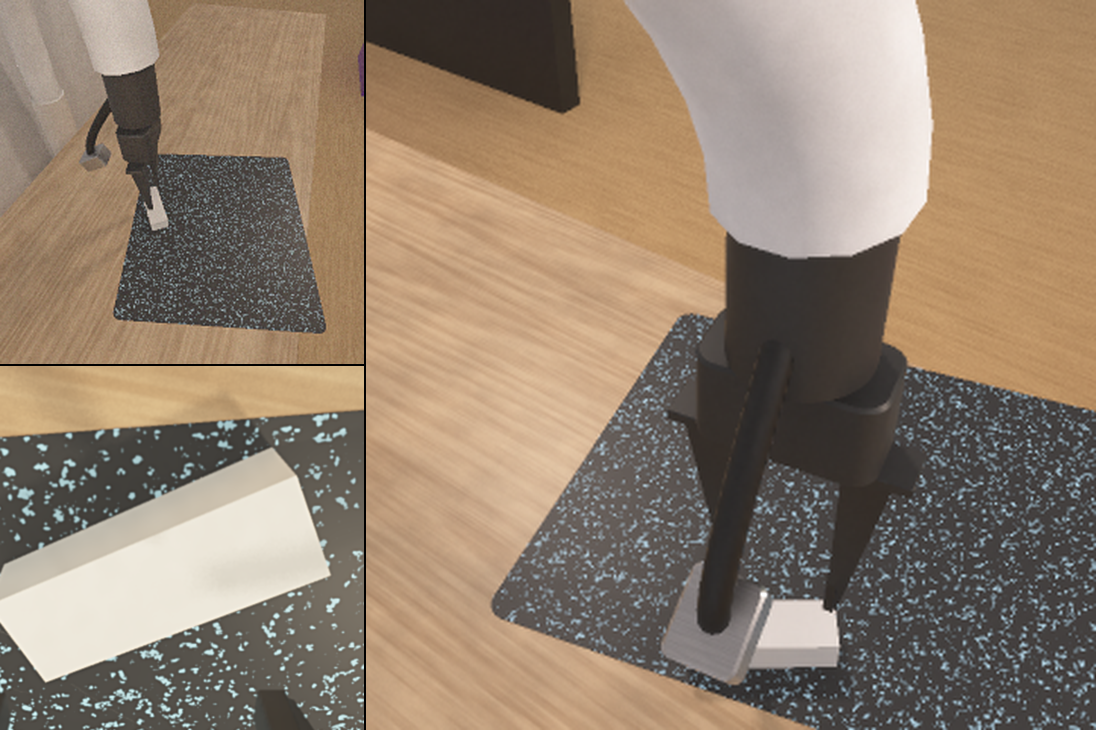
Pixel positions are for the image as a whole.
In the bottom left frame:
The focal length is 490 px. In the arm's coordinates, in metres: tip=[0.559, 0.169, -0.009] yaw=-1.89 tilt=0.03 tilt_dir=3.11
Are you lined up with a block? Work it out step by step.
Block: at (161, 567)
Spot straight below the gripper: (128, 606)
Error right in the picture ~ 0.009 m
Error up in the picture ~ 0.012 m
Picture right, in the arm's axes = (cos(yaw), sin(yaw)) = (cos(-1.89), sin(-1.89)) = (-0.314, -0.949)
Picture up, in the arm's axes = (-sin(yaw), cos(yaw)) = (0.949, -0.314)
Move = error right * picture right + error up * picture up = 0.009 * (-0.314, -0.949) + 0.012 * (0.949, -0.314) = (0.009, -0.012) m
Target = tip + move = (0.559, 0.169) + (0.009, -0.012) = (0.568, 0.157) m
Distance to move = sqrt(0.009**2 + (-0.012)**2) = 0.015 m
Lined up (within 0.02 m)? 0.015 < 0.02, so yes
